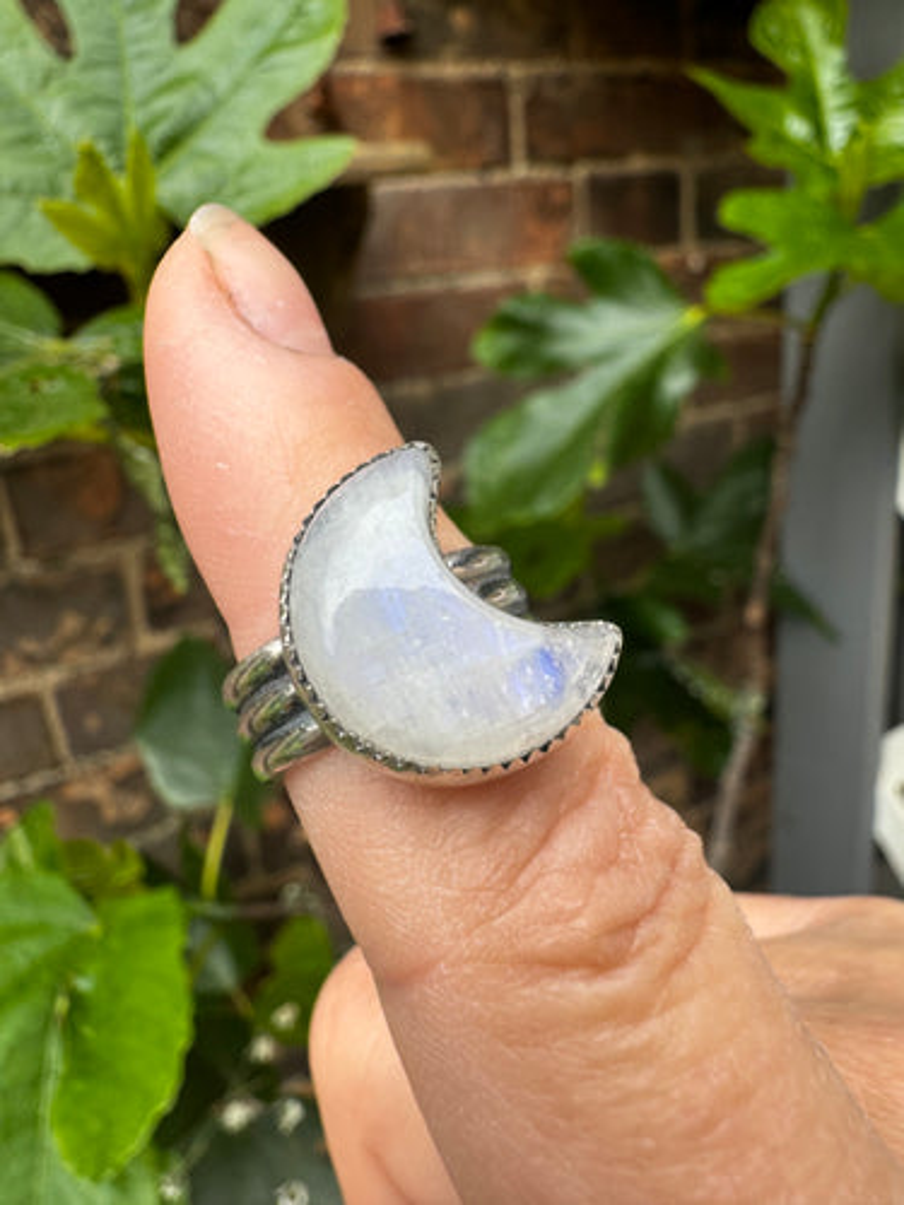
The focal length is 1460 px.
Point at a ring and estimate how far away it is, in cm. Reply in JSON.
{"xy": [408, 642], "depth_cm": 9.0}
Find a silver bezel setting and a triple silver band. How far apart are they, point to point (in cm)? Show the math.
Silver bezel setting: pixel (336, 721), depth: about 9.0 cm
Triple silver band: pixel (283, 697), depth: about 9.5 cm
Offset in the image plane: about 0.4 cm
Depth offset = 9.5 - 9.0 = 0.5 cm
Distance = sqrt(offset in the image plane^2 + depth offset^2) = sqrt(0.4^2 + 0.5^2) = 0.6 cm
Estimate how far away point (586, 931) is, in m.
0.09
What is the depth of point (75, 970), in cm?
13.3
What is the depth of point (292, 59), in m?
0.12
